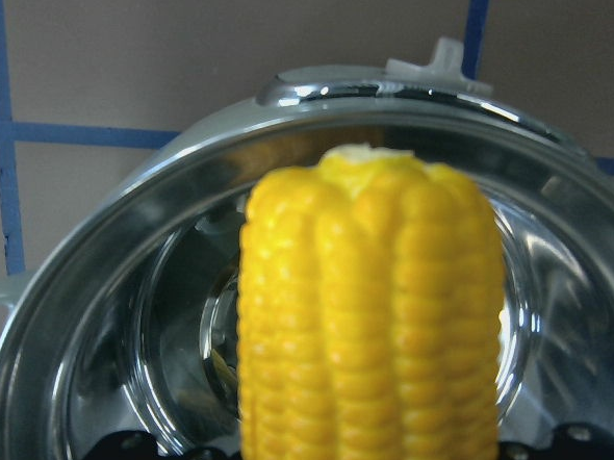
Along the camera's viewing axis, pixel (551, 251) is 0.178 m out.
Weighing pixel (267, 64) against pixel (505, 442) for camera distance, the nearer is pixel (505, 442).
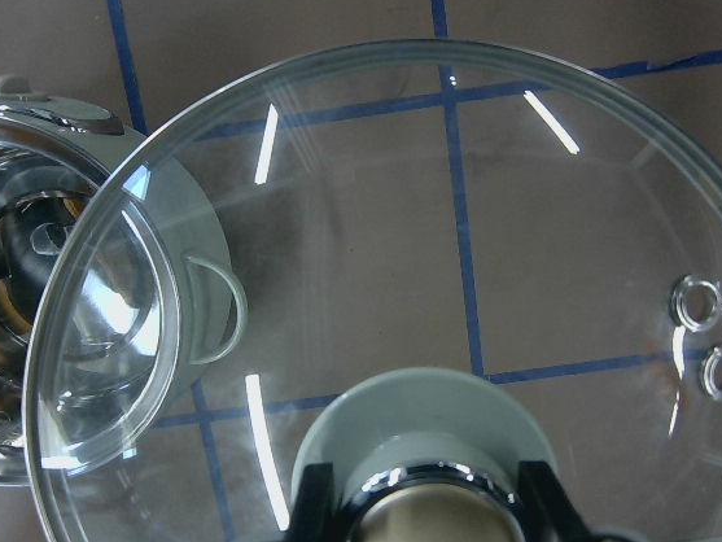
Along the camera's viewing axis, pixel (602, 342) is 0.497 m out.
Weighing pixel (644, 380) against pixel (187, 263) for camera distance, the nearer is pixel (187, 263).
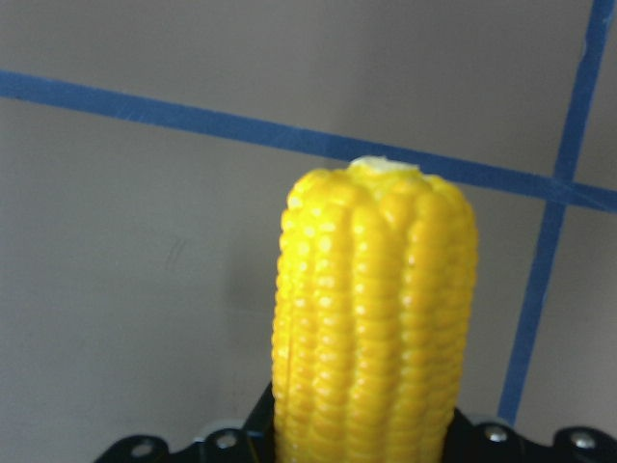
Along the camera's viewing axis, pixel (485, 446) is 0.105 m out.
